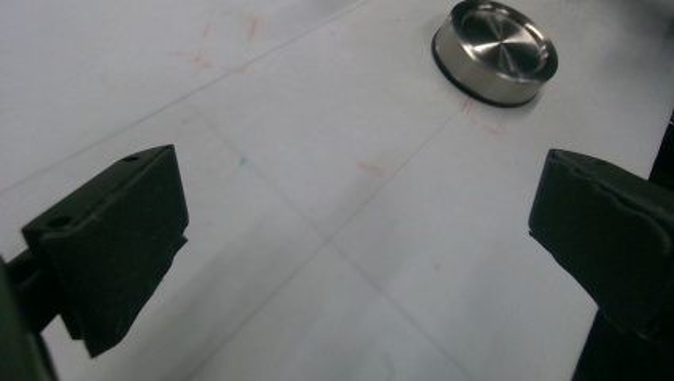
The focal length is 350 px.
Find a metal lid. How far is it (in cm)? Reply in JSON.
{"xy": [495, 51], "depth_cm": 20.3}
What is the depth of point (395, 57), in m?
0.203
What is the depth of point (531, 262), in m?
0.157
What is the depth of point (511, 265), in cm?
15.4
